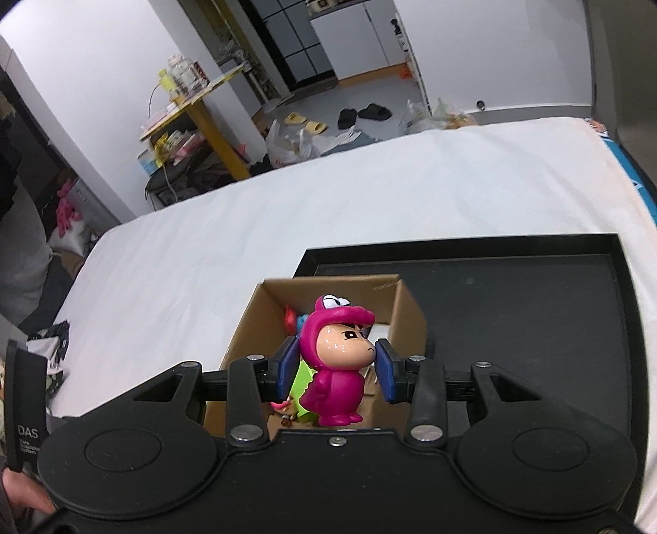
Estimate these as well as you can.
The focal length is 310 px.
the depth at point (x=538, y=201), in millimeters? The camera is 343 millimeters from point (x=538, y=201).
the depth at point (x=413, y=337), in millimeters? The camera is 238 millimeters from point (x=413, y=337).
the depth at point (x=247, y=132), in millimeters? The camera is 1709 millimeters from point (x=247, y=132).
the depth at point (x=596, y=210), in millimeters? The camera is 288 millimeters from point (x=596, y=210).
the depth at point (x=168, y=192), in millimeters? The camera is 1406 millimeters from point (x=168, y=192).
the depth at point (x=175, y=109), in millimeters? The camera is 968 millimeters from point (x=175, y=109).
